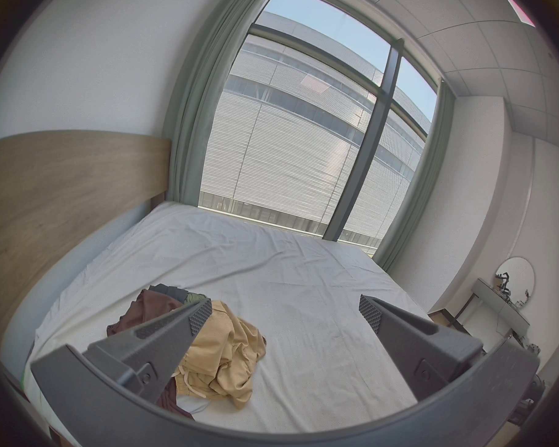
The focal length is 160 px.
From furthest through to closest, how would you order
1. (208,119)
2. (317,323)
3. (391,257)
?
(391,257) > (208,119) > (317,323)

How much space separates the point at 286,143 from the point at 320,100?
524 mm

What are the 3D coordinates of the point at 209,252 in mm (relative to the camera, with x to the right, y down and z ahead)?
(-363, 149, 777)

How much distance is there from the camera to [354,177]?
146.7 centimetres

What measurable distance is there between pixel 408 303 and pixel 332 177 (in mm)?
1278

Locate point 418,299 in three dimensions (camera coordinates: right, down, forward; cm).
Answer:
(163.6, 90.3, 137.8)

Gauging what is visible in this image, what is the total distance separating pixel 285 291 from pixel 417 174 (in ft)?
6.390

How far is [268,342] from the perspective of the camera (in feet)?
1.505

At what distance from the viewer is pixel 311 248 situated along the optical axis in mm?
1271

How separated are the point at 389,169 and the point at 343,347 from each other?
173.8 cm

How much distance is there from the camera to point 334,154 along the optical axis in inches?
55.08

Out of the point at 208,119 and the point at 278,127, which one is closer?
the point at 208,119

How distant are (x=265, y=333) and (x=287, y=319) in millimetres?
116

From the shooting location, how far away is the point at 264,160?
129.0cm

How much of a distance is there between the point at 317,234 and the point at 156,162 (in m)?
1.580

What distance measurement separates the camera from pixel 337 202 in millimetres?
1600

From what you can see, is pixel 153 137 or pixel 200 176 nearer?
pixel 153 137

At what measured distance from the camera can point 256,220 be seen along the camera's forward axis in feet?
4.827

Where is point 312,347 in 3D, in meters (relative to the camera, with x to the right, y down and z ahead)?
(0.117, 0.449, 0.479)

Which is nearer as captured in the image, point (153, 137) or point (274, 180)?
point (153, 137)

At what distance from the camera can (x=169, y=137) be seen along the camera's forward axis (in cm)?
93.1

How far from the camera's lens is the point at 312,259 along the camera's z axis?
1.093m

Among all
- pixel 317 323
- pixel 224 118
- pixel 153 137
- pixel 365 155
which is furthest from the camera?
pixel 365 155
